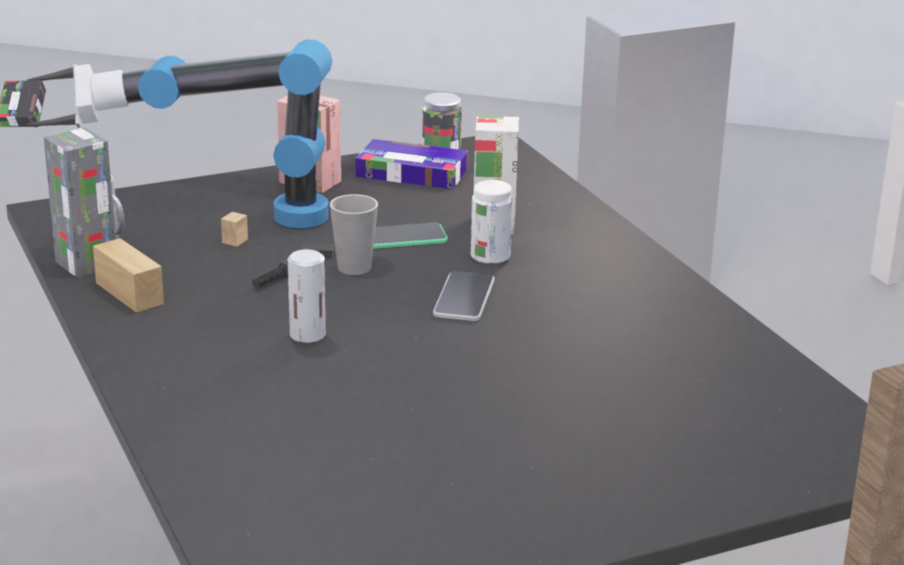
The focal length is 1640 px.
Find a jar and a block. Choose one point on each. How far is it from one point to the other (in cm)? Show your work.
Jar: pixel (442, 121), depth: about 306.0 cm
Block: pixel (128, 275), depth: about 250.7 cm
Difference across the image: about 55.8 cm
Depth difference = 306.0 - 250.7 = 55.3 cm
Distance = sqrt(difference across the image^2 + depth difference^2) = sqrt(55.8^2 + 55.3^2) = 78.6 cm
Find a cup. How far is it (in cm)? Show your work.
Position in the image: (354, 232)
Opposite edges: (353, 195), (353, 274)
Size in pixels = 274 - 195 = 79 px
Real size: about 13.0 cm
Distance from the camera = focal length * real size / size in pixels = 1640 * 13.0 / 79 = 269.9 cm
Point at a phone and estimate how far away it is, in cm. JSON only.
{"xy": [464, 296], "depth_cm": 257.7}
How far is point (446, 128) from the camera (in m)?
3.068
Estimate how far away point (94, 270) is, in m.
2.643
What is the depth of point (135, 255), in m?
2.553
